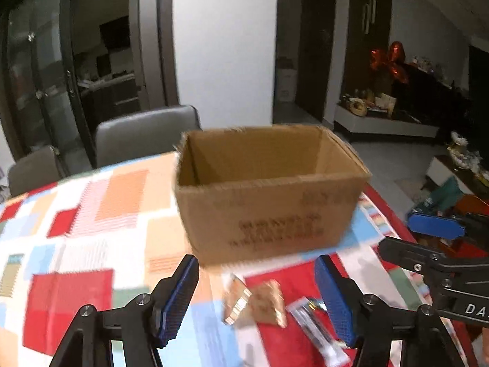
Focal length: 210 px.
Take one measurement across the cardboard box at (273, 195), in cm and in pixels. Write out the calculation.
Real size ~ 20.1 cm
Edge pixels: (268, 127), (278, 255)
Size in the image = sqrt((278 - 268)**2 + (255 - 127)**2) = 128 px
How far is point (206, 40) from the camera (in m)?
0.911
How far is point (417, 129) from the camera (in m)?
2.234
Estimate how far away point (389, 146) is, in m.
2.325
